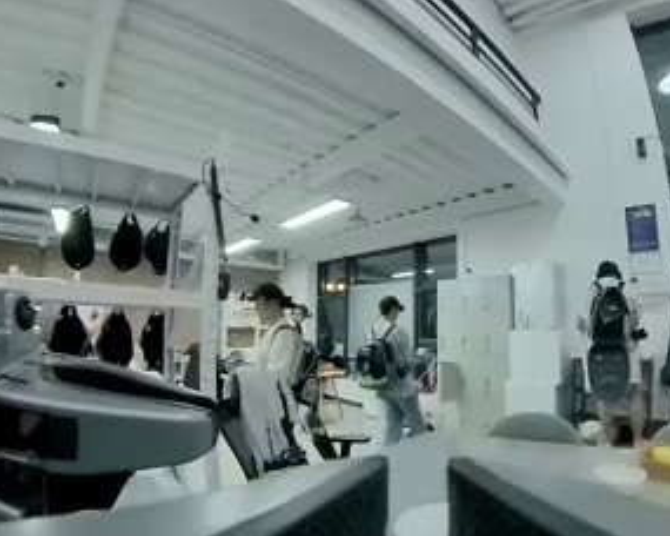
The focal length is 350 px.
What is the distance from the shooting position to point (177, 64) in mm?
2036

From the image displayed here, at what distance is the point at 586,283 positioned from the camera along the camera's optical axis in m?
2.796

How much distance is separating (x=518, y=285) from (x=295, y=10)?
9.555 feet

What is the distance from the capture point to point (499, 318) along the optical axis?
314.7 centimetres

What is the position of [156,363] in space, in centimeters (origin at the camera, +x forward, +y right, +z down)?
(151.5, -80.5, 41.0)

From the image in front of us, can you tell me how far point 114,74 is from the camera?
2.091 metres

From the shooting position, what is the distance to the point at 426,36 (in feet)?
5.755

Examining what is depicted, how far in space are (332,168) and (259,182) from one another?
1137 mm

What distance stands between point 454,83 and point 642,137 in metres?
2.143

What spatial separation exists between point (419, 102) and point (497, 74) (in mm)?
1527

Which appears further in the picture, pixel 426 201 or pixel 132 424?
pixel 426 201

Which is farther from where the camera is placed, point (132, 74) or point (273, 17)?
point (132, 74)

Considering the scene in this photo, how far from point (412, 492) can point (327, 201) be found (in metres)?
3.180

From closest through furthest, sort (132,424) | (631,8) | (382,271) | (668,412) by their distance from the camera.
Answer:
(132,424)
(668,412)
(631,8)
(382,271)

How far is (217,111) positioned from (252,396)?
2033 millimetres

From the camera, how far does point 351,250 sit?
578.3 cm

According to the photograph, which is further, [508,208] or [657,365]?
[508,208]

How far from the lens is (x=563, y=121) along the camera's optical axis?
3.148 metres

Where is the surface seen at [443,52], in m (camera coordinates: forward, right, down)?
(1.856, 0.592, -1.291)

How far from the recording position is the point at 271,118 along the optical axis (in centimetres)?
265.5

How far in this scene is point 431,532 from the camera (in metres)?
0.467

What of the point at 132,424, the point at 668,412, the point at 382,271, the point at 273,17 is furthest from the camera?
the point at 382,271

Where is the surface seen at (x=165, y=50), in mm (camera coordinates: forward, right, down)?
(1911, -1048, -1278)
